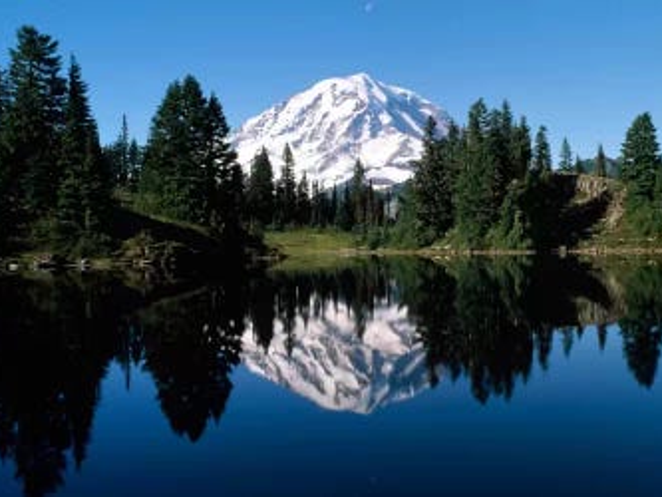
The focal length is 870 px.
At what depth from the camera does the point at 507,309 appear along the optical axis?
41.0 m

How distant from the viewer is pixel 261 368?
26787 mm

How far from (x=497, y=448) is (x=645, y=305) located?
27916mm

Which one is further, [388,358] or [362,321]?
[362,321]

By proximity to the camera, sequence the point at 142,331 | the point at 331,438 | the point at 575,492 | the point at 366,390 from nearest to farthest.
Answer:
the point at 575,492
the point at 331,438
the point at 366,390
the point at 142,331

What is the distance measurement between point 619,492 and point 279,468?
596 cm

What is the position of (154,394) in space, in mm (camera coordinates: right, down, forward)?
(-4384, 3702, 23130)

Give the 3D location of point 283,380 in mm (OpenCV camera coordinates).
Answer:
(-1266, 3658, 24664)

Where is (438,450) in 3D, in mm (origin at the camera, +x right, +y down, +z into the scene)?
(1984, 3743, 16065)

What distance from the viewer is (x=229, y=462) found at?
641 inches

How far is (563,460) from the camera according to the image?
14860 millimetres

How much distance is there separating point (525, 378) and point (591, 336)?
8.78 meters

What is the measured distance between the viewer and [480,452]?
51.4 ft

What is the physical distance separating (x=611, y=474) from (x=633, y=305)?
29445 mm

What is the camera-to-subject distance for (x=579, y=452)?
15.3 m

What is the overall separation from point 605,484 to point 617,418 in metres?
4.97

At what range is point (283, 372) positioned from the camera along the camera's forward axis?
26.0 metres

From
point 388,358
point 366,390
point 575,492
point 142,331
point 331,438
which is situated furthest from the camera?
point 142,331

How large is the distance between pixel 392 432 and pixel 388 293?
3887 cm

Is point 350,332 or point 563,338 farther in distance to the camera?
point 350,332

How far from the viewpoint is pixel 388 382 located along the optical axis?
23.9 meters

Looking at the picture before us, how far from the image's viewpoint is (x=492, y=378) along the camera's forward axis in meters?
23.0

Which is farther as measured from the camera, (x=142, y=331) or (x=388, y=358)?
(x=142, y=331)
